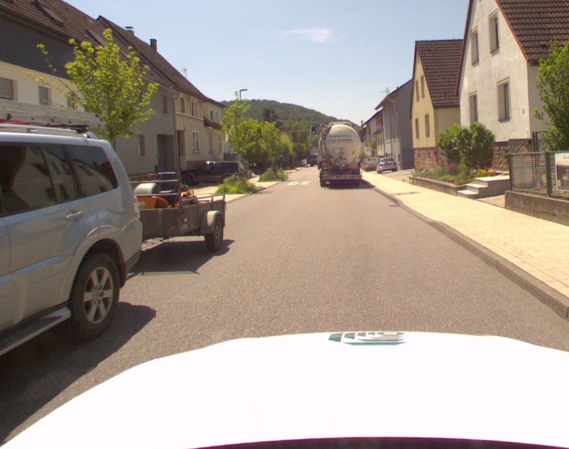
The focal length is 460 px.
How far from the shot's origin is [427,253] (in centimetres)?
719

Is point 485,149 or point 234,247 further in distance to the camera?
point 485,149

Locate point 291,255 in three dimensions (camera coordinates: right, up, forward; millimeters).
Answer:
(170, -468, 7636)

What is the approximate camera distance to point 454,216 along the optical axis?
10.5 m

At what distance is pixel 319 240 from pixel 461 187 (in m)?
8.07

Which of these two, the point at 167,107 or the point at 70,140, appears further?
the point at 167,107

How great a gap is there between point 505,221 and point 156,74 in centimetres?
2984

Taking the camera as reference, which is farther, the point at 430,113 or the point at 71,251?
the point at 430,113

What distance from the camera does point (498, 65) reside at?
1612 centimetres

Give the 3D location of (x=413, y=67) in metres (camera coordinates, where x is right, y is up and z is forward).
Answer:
(9.65, 11.50, 32.25)

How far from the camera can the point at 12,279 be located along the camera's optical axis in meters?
3.52

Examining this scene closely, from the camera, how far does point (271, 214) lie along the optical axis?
46.7 feet

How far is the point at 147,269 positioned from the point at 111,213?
1012mm

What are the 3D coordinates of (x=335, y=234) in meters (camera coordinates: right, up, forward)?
(1.09, -0.19, 9.51)

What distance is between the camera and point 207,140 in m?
43.6

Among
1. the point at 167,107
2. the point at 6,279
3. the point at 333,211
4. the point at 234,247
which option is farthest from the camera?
the point at 167,107

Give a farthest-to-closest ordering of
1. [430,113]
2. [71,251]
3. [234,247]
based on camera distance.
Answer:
[430,113] > [234,247] > [71,251]

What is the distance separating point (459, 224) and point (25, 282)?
7.63 metres

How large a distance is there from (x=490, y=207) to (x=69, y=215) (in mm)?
9820

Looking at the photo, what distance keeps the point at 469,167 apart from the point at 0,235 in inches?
640

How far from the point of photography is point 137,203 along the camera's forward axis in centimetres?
543

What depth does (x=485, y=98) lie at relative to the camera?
18063 millimetres

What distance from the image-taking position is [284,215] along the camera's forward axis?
44.7ft
